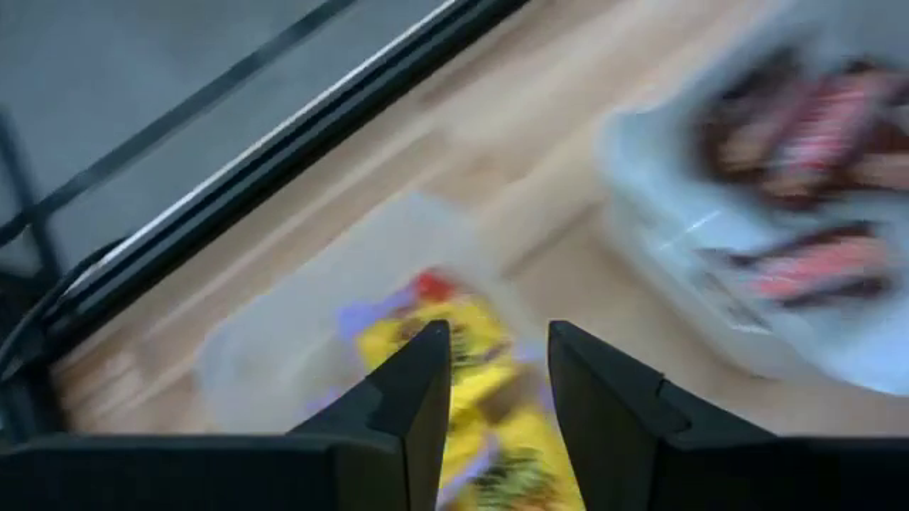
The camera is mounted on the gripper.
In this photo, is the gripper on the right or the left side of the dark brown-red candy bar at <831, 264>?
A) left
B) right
A

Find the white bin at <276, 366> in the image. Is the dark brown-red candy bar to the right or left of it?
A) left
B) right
B

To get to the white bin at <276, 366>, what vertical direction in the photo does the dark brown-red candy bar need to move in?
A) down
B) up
A

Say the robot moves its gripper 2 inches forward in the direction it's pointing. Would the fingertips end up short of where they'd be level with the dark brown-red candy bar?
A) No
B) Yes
B

